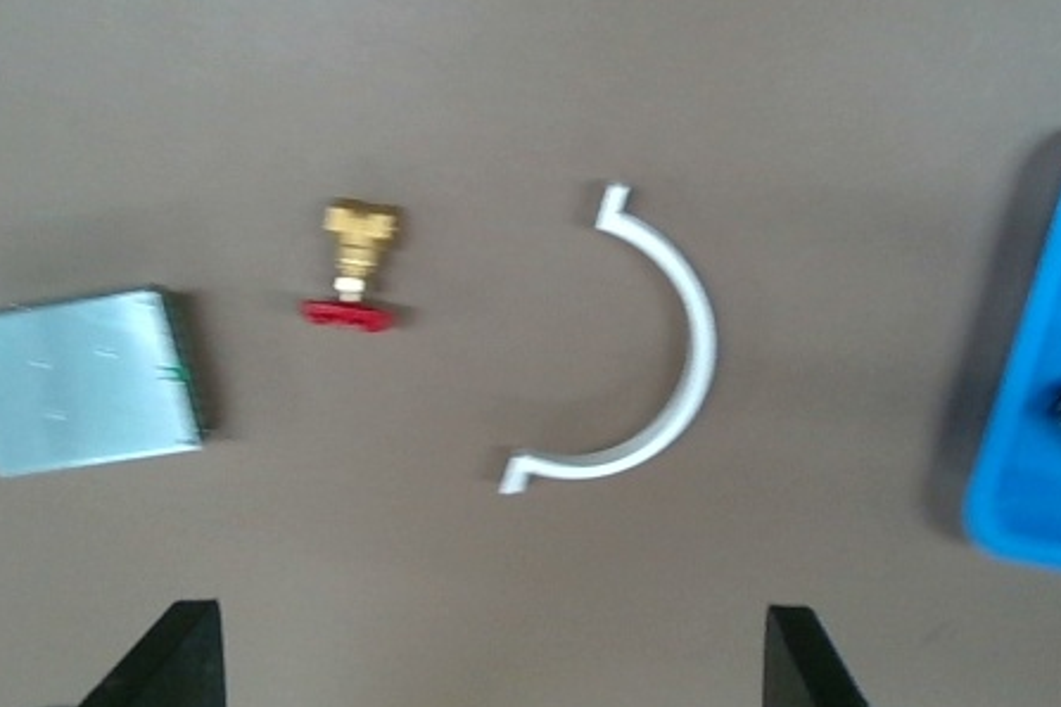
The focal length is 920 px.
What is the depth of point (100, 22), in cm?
52.5
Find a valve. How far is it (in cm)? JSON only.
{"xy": [354, 259], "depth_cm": 52.6}
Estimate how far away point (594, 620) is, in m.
0.607
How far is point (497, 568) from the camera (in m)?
0.600
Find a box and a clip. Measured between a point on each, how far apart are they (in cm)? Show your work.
Box: pixel (72, 383), depth ≈ 53.8 cm
Clip: pixel (703, 349), depth ≈ 53.9 cm
Difference across the image ≈ 37.1 cm
Depth difference = 53.9 - 53.8 = 0.1 cm
Straight-line distance = √(difference across the image² + depth difference²) = √(37.1² + 0.1²) = 37.1 cm
